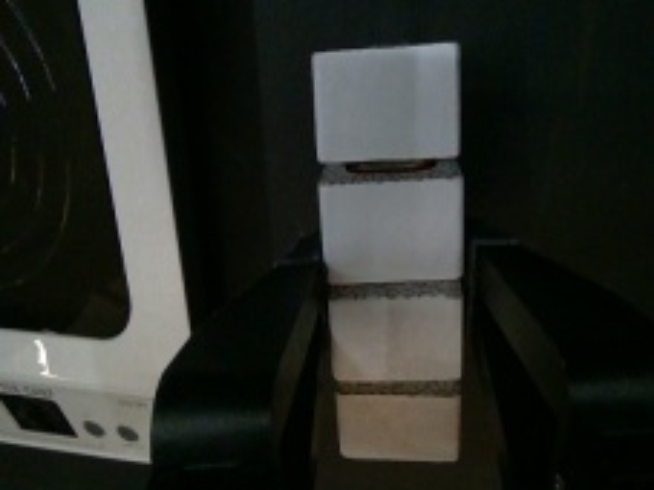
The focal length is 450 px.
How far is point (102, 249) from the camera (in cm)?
15.0
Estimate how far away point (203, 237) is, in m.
0.173
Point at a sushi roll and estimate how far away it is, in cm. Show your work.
Pixel: (390, 110)
Opposite edges: (316, 105), (460, 101)
Size in pixels = √((460 − 316)² + (105 − 101)²) = 144 px
Actual size ≈ 3.4 cm
Distance from the camera = focal length × actual size / size in pixels = 450 × 3.4 / 144 = 10.6 cm
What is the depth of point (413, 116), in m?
0.108
